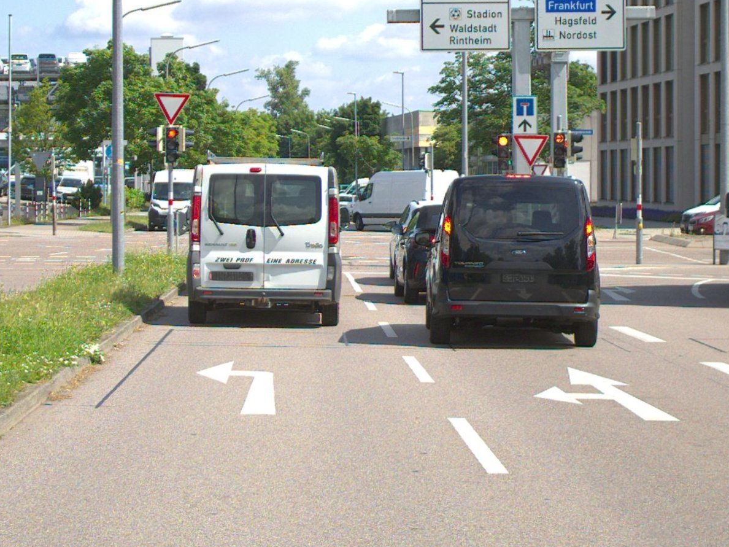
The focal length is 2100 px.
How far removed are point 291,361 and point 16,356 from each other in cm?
369

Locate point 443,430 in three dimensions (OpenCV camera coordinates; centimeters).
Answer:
(53, 105, 1419)

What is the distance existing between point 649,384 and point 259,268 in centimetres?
764

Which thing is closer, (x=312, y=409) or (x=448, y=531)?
(x=448, y=531)

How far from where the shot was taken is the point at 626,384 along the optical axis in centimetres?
1839

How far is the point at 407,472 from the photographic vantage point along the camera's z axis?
39.2ft

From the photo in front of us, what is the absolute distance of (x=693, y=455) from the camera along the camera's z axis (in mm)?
13089

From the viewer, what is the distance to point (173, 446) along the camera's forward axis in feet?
42.7

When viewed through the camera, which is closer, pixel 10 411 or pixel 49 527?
pixel 49 527

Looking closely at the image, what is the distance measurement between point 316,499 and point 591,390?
726 centimetres

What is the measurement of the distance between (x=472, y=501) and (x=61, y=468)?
248cm

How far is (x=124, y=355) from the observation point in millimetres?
19902

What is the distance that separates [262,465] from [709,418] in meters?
4.49

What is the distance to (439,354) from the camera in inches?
840

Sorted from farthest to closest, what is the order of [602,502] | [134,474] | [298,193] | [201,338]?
[298,193] → [201,338] → [134,474] → [602,502]

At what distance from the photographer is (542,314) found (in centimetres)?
2210

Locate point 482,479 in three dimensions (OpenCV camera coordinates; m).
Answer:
(0.65, 1.12, 11.61)

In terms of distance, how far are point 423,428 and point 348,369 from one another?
510 cm

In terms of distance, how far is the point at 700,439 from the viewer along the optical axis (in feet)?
45.8

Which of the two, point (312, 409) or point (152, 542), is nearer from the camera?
point (152, 542)

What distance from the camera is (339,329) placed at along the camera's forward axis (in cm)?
2533

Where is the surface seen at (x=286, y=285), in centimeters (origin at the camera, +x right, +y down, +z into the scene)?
(-93, 14, 2507)

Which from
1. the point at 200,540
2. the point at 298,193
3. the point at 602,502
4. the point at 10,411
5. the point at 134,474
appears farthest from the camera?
the point at 298,193
